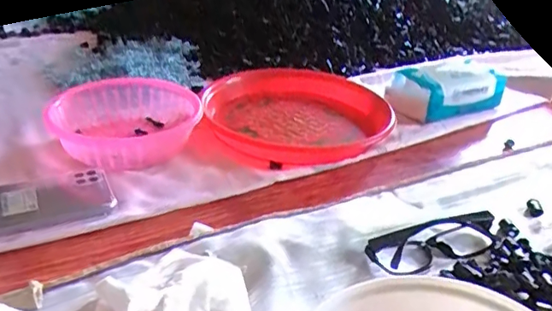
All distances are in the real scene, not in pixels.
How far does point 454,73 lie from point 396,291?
479 millimetres

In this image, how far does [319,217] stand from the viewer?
503mm

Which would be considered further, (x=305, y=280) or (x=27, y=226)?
(x=27, y=226)

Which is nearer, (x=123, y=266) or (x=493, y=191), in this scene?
(x=123, y=266)

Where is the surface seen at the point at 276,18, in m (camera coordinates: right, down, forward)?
(0.001, -0.238, 0.892)

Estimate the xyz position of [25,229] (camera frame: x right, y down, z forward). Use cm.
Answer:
(-25.2, 7.4, 51.8)

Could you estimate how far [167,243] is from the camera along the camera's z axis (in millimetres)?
476

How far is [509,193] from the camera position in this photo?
0.570m

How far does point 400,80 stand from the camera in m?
0.743

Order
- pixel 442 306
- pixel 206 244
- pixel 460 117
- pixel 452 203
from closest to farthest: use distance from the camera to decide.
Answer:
pixel 442 306, pixel 206 244, pixel 452 203, pixel 460 117

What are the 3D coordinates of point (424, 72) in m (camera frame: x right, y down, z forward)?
(0.208, -0.117, 0.721)

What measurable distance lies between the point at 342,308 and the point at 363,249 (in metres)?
0.161

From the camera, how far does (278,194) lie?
0.574 meters

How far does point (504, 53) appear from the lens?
3.517 feet

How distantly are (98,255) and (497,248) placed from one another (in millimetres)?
375

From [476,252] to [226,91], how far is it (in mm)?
471

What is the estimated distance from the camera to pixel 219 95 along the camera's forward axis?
813 mm

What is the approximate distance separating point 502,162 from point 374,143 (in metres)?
0.159

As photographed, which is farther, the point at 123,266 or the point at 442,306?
the point at 123,266

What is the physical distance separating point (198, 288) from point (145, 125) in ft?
1.522

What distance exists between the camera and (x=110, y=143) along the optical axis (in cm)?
60.7

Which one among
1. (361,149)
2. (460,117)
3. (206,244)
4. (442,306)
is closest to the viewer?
(442,306)

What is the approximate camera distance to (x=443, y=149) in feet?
2.259
